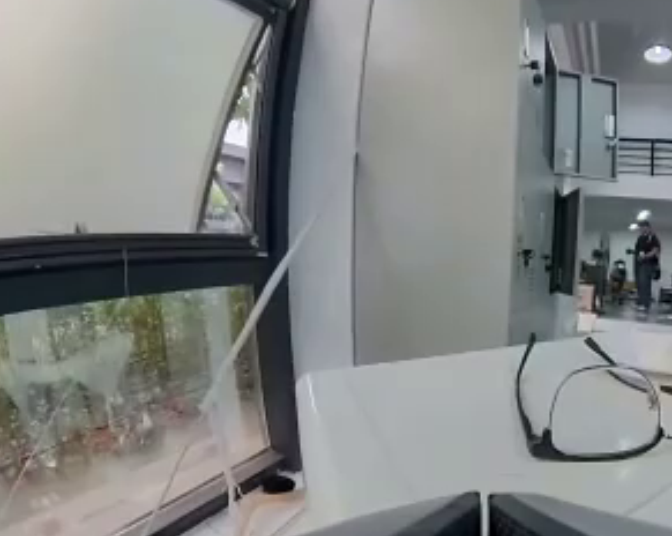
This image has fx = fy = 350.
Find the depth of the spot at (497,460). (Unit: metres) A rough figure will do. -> The depth is 0.12 m.
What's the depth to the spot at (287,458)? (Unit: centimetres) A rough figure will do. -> It's 112 cm away.
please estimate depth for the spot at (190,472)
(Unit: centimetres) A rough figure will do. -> It's roughly 106 cm from the lens.
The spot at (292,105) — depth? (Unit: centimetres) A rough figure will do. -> About 107 cm from the camera.
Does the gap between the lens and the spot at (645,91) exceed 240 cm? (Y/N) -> Y
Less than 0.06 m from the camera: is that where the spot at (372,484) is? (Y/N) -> N
